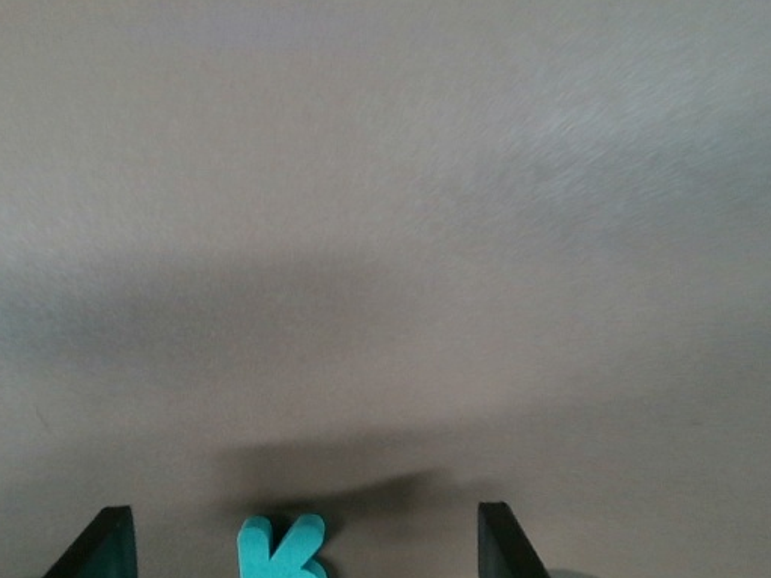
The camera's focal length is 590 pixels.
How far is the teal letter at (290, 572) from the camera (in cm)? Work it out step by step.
Physical size ≈ 2.5 cm
Endpoints: (240, 576), (322, 570)
Apparent size = √((322 - 240)² + (576 - 570)²) = 82 px
Distance from the camera = focal length · physical size / apparent size = 590 · 2.5 / 82 = 18.0 cm
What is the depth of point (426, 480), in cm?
17.6
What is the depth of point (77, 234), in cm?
17.1
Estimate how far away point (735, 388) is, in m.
0.170
